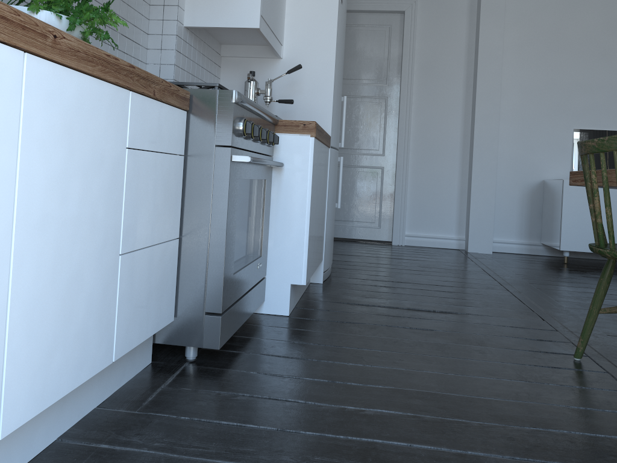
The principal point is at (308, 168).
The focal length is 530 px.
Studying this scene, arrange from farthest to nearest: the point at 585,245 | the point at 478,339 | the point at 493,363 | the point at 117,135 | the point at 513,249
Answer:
the point at 513,249, the point at 585,245, the point at 478,339, the point at 493,363, the point at 117,135

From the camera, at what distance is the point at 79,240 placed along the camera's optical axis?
1.13 meters

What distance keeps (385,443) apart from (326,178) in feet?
6.22

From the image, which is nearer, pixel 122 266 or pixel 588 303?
pixel 122 266

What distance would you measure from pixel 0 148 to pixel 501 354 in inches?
71.9

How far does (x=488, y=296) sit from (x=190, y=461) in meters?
2.30

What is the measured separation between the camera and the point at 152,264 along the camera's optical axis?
1510 mm

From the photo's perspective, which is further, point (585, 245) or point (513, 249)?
point (513, 249)

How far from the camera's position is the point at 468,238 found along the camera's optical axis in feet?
16.6

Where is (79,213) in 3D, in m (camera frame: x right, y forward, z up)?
(-0.48, 1.12, -0.09)

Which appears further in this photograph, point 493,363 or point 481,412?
point 493,363

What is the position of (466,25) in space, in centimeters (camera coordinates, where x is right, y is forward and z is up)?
(158, 528, 143)

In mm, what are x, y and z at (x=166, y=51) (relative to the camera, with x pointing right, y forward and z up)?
(-678, 2534, 557)

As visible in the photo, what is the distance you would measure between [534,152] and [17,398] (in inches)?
199

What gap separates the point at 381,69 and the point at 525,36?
1.43m

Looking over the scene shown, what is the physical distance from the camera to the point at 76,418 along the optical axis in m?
1.28

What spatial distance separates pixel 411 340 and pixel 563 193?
3.10m

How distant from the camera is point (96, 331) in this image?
121cm

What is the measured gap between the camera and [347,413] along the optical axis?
1.42 metres

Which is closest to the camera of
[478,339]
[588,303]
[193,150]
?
[193,150]

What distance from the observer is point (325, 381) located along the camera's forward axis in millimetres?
1636

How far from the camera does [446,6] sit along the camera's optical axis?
531 cm

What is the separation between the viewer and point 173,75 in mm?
2527
